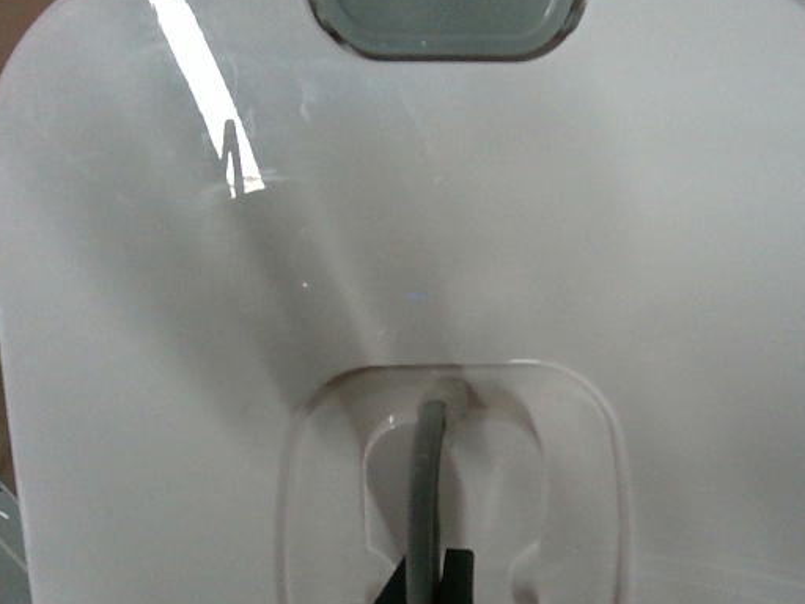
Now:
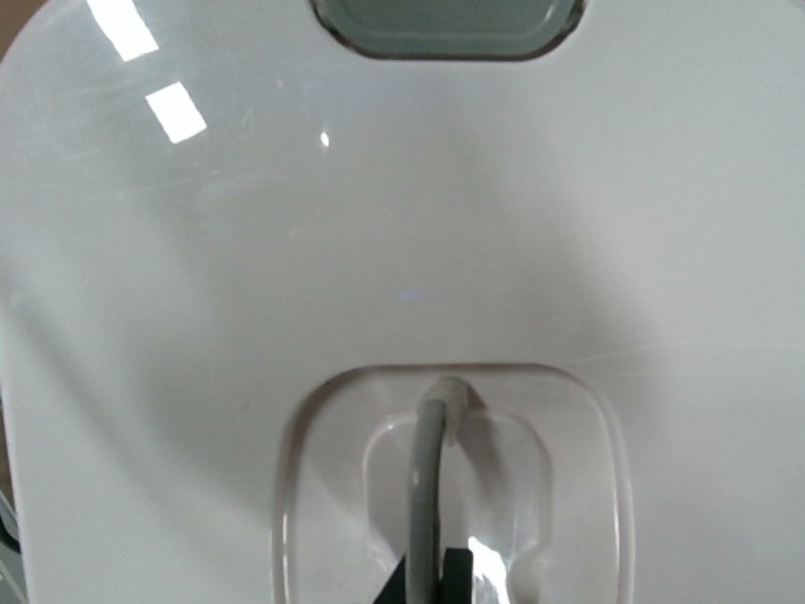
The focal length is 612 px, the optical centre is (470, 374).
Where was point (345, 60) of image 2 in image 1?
moved
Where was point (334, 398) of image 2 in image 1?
moved
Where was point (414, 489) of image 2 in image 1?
moved
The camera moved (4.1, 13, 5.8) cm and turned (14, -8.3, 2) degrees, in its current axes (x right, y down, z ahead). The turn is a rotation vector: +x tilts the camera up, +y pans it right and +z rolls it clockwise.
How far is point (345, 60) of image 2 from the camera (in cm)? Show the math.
Same point in image 1: it moved, so can't triangulate
Depth by eye: about 13.6 cm
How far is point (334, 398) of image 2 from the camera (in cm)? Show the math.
Same point in image 1: it moved, so can't triangulate
Depth by eye: about 16.4 cm
